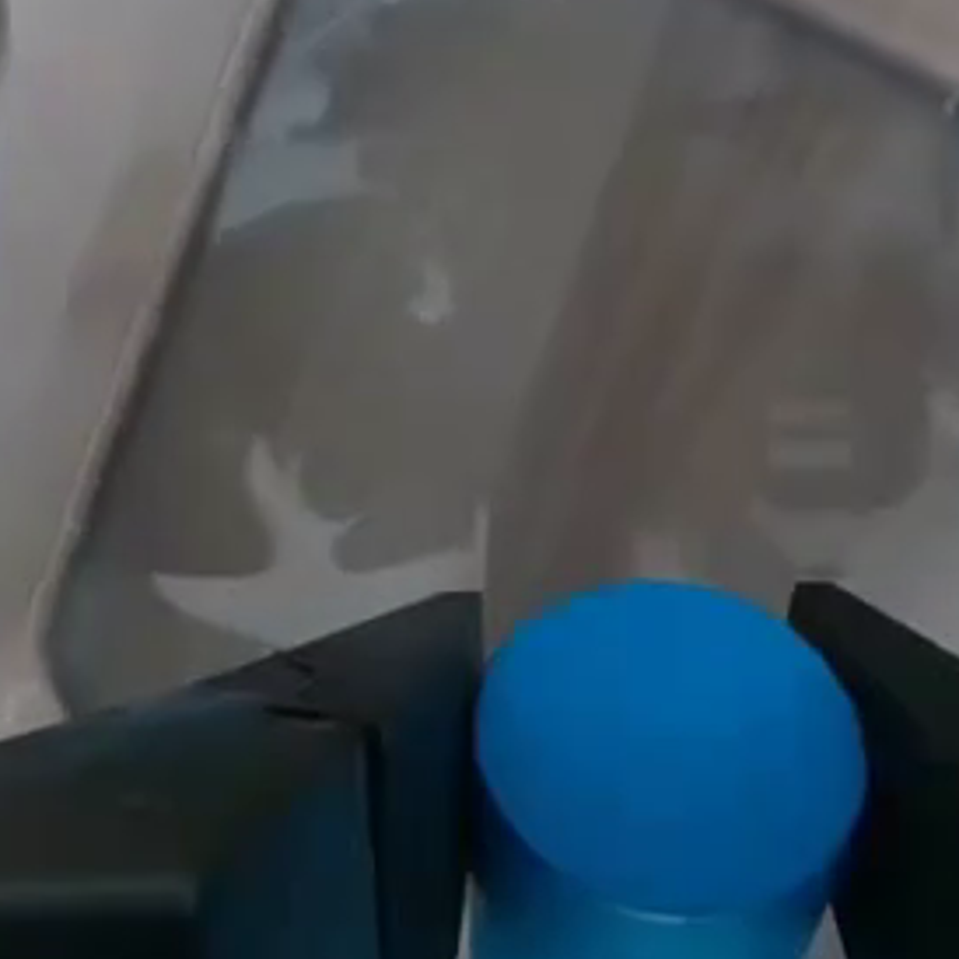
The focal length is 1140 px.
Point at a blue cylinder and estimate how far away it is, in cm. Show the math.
Pixel: (666, 715)
Edges: (481, 824), (852, 824)
Span in pixels = 852 − 481 = 371 px
Actual span ≈ 2.5 cm
Depth = focal length × actual span ÷ span in pixels = 1140 × 2.5 ÷ 371 = 7.7 cm
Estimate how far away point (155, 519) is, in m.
0.141
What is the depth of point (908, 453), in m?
0.146
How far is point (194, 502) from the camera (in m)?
0.140
